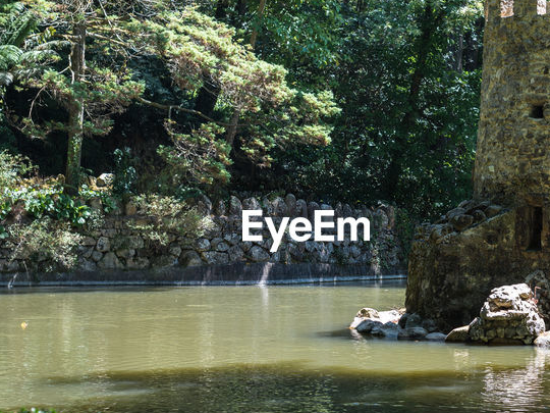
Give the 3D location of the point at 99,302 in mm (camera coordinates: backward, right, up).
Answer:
(-21437, -3303, -1823)

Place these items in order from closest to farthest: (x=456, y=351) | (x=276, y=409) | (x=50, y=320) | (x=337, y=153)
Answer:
(x=276, y=409) < (x=456, y=351) < (x=50, y=320) < (x=337, y=153)

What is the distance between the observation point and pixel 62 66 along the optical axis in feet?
101

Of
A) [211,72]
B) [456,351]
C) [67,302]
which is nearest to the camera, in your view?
[456,351]

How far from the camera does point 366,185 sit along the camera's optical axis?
3224 centimetres

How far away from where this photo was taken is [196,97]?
32.1 meters

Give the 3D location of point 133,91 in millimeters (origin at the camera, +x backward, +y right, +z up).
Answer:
(-26313, -3249, 2677)

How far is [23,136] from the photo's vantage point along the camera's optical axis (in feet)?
106

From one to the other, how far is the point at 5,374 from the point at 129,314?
290 inches

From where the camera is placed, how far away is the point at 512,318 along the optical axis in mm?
14819

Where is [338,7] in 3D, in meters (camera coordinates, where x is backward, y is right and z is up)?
(-31.30, 1.81, 5.62)

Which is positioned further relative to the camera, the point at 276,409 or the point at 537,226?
the point at 537,226

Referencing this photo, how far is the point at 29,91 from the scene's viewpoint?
31.7 metres

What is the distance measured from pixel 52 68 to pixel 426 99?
35.2 feet

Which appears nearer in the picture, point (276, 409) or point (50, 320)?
point (276, 409)

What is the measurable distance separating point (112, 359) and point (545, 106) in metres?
7.64

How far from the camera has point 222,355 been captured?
13507 millimetres

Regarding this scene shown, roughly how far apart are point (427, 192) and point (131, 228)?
31.1 ft

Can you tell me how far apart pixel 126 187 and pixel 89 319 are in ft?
32.4

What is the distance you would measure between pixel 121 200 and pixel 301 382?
16198 millimetres

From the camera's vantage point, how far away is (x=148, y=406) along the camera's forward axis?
32.0 feet

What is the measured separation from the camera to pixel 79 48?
26.6 metres

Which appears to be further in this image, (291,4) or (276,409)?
(291,4)
